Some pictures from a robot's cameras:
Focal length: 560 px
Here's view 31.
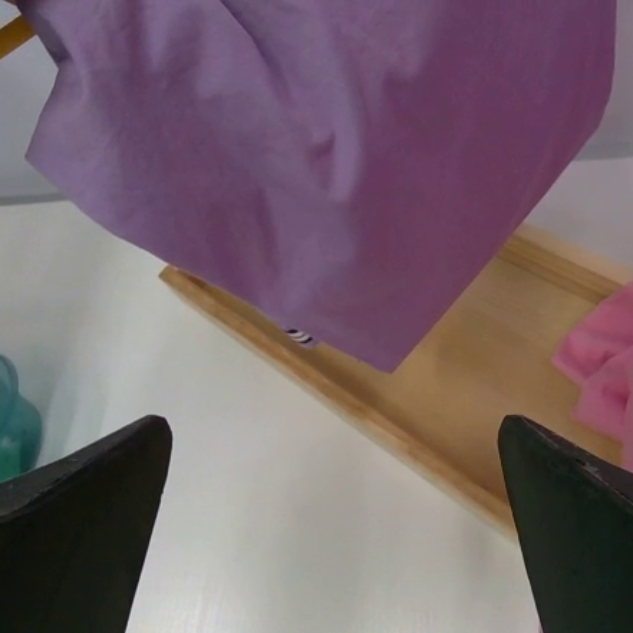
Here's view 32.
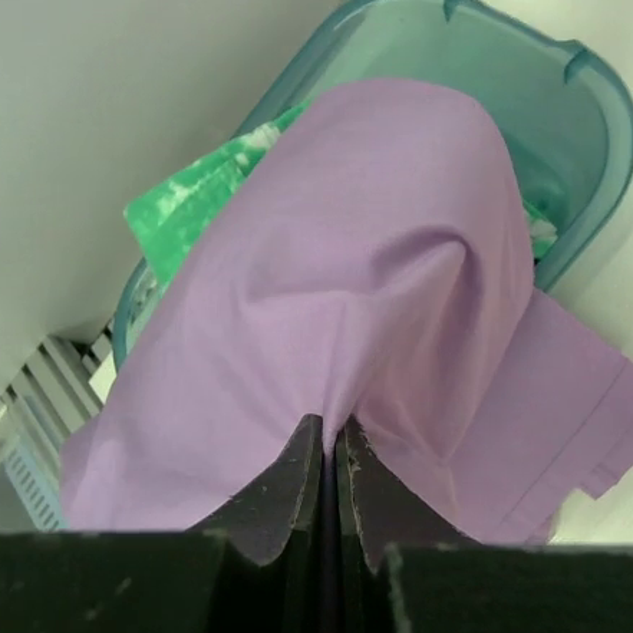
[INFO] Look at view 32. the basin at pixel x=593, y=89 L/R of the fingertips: right
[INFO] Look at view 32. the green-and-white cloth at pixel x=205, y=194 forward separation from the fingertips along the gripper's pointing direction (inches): 9.6
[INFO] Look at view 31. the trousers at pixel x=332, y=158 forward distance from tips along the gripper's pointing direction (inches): 4.8
